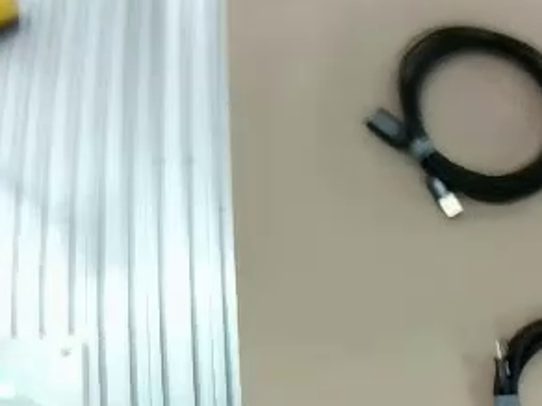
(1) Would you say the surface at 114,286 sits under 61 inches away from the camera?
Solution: Yep
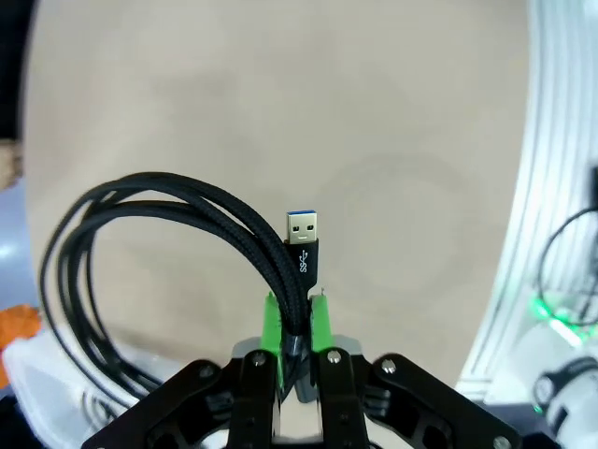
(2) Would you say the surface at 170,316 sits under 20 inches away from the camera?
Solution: Yep
